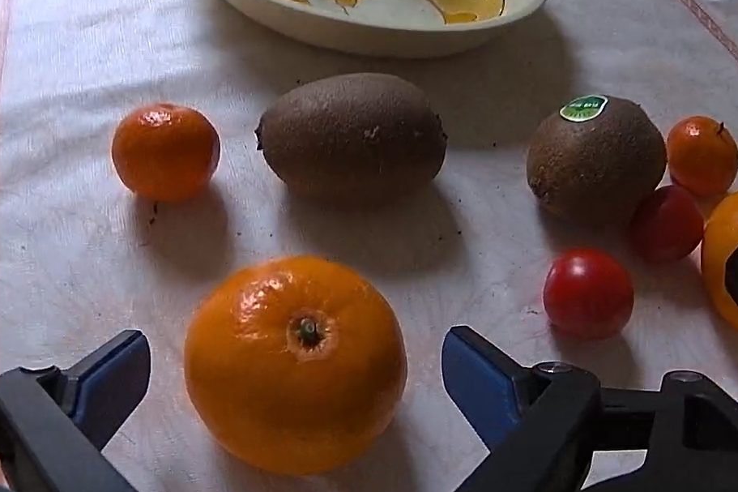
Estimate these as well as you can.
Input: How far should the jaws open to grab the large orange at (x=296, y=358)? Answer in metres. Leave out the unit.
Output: 0.056
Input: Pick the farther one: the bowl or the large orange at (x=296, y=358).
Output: bowl
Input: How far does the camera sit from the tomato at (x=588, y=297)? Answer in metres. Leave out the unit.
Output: 0.183
